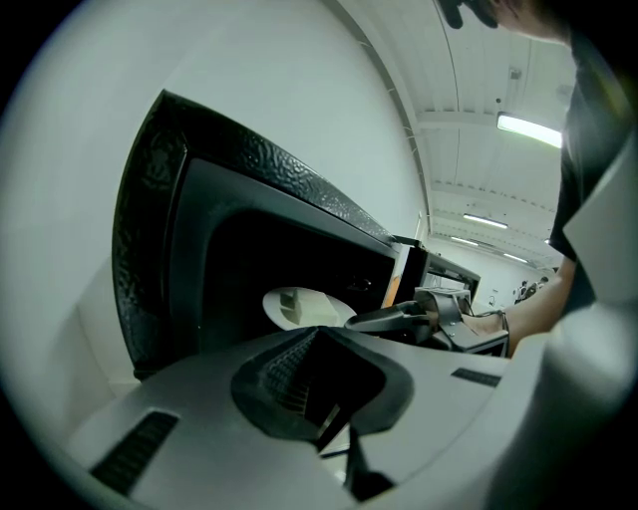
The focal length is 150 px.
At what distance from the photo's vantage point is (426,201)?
3.407 metres

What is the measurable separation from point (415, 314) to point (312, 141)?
2.586 feet

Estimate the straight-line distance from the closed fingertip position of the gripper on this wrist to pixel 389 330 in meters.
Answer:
0.102

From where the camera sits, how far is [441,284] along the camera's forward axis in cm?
30.5

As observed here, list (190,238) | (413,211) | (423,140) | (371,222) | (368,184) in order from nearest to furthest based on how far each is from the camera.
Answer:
(190,238)
(371,222)
(368,184)
(423,140)
(413,211)

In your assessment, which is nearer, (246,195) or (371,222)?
(246,195)

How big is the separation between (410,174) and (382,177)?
1148mm

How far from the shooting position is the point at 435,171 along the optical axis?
2250 mm

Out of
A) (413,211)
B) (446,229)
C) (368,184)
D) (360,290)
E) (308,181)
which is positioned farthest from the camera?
(446,229)

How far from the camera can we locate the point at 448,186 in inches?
94.27

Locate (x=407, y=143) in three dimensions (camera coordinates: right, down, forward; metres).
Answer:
(1.204, -1.516, 1.612)

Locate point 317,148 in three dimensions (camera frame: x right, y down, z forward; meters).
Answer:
(-0.008, -0.528, 0.661)

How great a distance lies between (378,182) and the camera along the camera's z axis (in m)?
1.226

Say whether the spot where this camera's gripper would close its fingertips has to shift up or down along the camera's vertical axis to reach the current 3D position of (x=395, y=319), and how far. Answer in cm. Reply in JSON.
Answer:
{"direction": "down", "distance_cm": 2.6}

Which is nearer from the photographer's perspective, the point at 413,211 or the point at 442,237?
the point at 413,211

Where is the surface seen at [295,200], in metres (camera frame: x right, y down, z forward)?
(-0.012, -0.028, 0.076)

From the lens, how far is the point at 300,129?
559mm

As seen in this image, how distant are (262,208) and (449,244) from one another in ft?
20.668

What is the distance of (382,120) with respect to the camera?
1033mm

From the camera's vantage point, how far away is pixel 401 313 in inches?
6.63

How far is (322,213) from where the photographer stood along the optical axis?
93 mm

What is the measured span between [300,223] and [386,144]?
5.393ft

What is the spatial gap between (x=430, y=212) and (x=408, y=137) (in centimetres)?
288.8

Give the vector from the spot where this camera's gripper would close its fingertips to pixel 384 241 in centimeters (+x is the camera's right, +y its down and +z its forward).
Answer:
(8.2, -7.1, 8.8)

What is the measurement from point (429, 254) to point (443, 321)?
156mm

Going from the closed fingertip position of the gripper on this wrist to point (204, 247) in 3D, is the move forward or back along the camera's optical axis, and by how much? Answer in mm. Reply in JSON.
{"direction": "back", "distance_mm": 60}

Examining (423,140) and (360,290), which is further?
(423,140)
